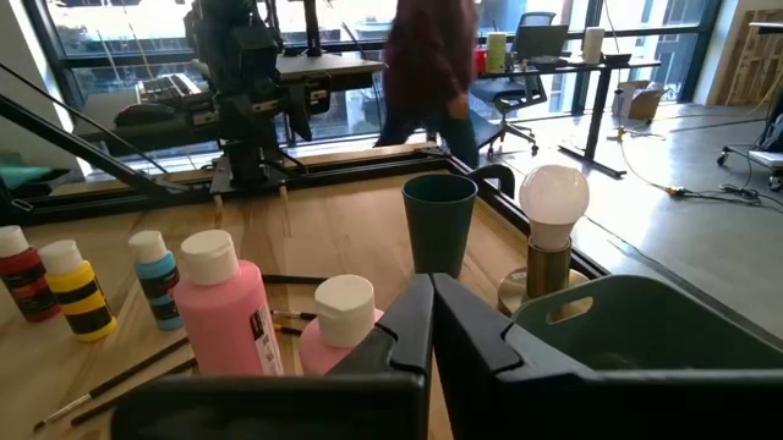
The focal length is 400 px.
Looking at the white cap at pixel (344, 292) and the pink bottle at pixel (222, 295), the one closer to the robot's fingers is the white cap.
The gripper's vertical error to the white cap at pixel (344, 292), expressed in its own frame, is 37 mm down.
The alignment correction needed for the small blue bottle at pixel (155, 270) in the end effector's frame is 236 mm to the left and 116 mm down.
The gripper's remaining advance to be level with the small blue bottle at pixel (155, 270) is 227 mm.
